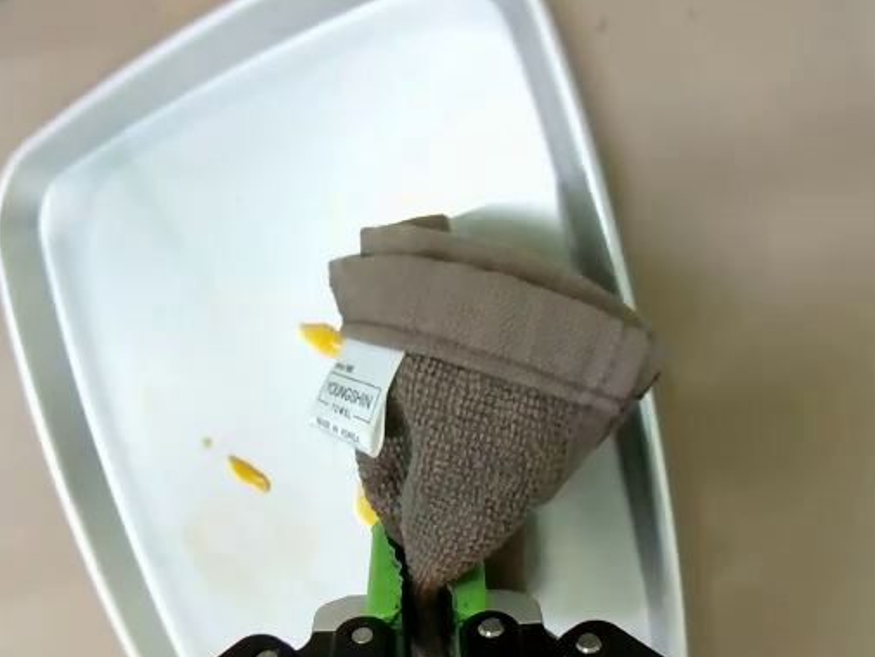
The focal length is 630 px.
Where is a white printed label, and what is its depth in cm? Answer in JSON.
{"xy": [342, 399], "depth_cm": 12.7}
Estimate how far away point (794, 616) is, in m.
0.210
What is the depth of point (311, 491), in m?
0.277
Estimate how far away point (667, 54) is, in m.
0.186
